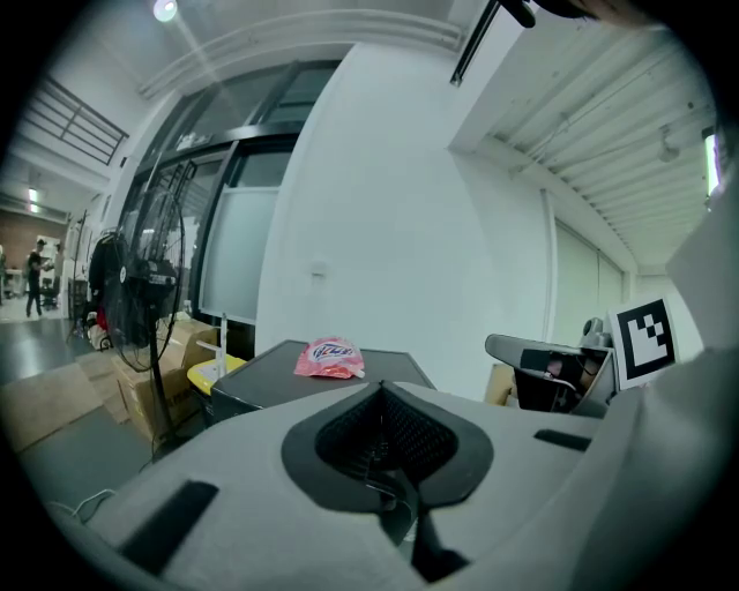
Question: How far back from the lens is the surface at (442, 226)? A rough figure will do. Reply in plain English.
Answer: The surface at (442, 226) appears at a camera distance of 1076 mm.

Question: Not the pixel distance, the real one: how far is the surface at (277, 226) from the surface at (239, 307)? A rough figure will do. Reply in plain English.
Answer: In the real scene, the surface at (277, 226) and the surface at (239, 307) are separated by 837 mm, point to point.

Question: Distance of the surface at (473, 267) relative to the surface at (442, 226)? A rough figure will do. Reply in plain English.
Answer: As the crow flies, the surface at (442, 226) to the surface at (473, 267) is 349 mm.

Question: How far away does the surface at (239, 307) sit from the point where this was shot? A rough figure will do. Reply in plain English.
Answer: From where the picture was taken, the surface at (239, 307) is about 1302 mm away.

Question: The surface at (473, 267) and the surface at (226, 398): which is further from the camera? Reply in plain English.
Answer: Comparing the surface at (473, 267) with the surface at (226, 398), the object at greater depth is the surface at (473, 267).

